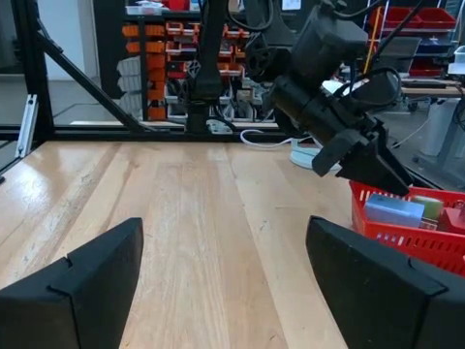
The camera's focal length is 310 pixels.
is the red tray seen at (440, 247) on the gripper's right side Yes
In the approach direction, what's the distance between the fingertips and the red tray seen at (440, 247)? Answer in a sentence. That'd be 6.6 inches.
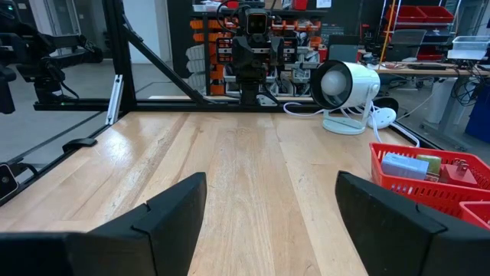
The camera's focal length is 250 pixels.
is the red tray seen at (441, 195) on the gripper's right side Yes
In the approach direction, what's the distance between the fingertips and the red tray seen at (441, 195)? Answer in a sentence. That'd be 6.6 inches.
